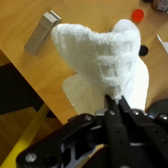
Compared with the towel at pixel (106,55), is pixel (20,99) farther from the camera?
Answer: Yep.
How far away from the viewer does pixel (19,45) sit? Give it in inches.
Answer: 21.2 inches.
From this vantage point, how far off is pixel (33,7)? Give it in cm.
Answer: 49.9 centimetres.
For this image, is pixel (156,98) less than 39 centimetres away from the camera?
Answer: Nope.
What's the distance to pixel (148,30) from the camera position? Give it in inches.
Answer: 19.7 inches.
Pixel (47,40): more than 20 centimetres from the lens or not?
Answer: Yep.
